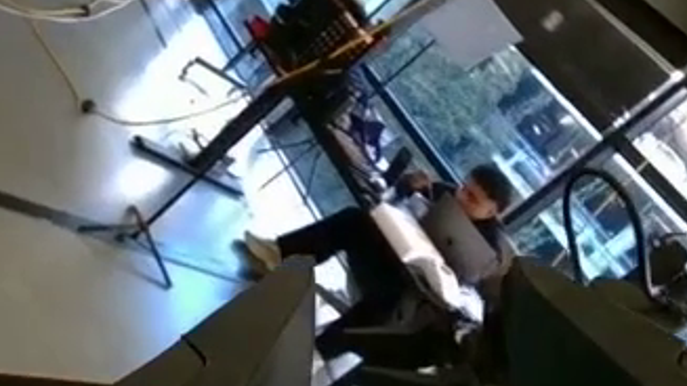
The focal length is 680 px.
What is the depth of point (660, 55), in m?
3.276
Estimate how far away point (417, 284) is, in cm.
215.5
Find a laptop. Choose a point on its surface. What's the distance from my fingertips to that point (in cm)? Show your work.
Where the fingertips would meet: pixel (401, 300), depth ≈ 11.0 cm
Laptop: pixel (465, 248), depth ≈ 244.0 cm
Forward = object depth − fingertip depth = 244.0 − 11.0 = 233.0 cm
Right of the fingertips ≈ 44.4 cm
Down from the fingertips ≈ 22.3 cm
Distance = √(forward² + right² + down²) = √(233.0² + 44.4² + 22.3²) = 238.2 cm
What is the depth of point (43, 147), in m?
2.356
